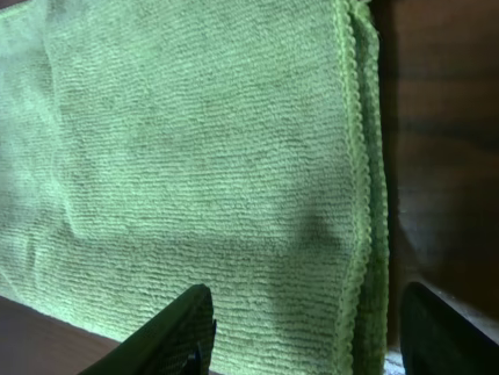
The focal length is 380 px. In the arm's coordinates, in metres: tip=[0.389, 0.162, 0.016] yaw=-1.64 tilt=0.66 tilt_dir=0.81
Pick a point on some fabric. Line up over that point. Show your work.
Fabric: at (161, 167)
Spot straight below the gripper: (323, 297)
Error right in the picture ≈ -0.071 m
Error up in the picture ≈ 0.036 m
Picture right, in the arm's axes = (cos(yaw), sin(yaw)) = (cos(-1.64), sin(-1.64)) = (-0.069, -0.998)
Picture up, in the arm's axes = (-sin(yaw), cos(yaw)) = (0.998, -0.069)
Move = error right · picture right + error up · picture up = -0.071 · (-0.069, -0.998) + 0.036 · (0.998, -0.069) = (0.041, 0.068) m
Target = tip + move = (0.389, 0.162) + (0.041, 0.068) = (0.430, 0.230) m
Distance to move = √(0.041² + 0.068²) = 0.079 m
Lined up to begin with (within 0.02 m)? 0.079 ≥ 0.02, so no
